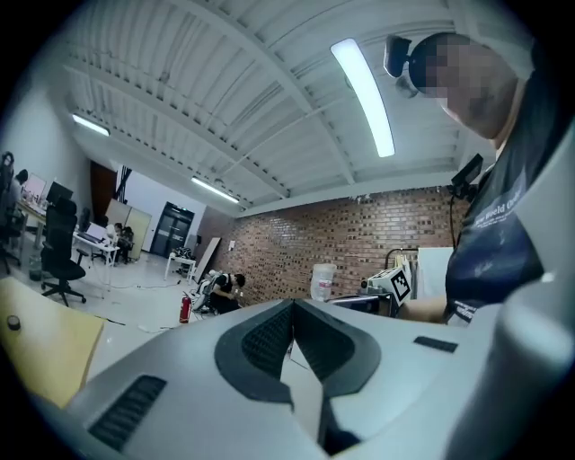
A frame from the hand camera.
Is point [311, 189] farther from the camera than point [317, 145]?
Yes
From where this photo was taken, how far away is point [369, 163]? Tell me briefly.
The distance from the camera to point [369, 163] is 6.2 feet.
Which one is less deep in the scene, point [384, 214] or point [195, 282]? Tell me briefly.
Looking at point [384, 214] and point [195, 282], what sits nearer the lens is point [384, 214].
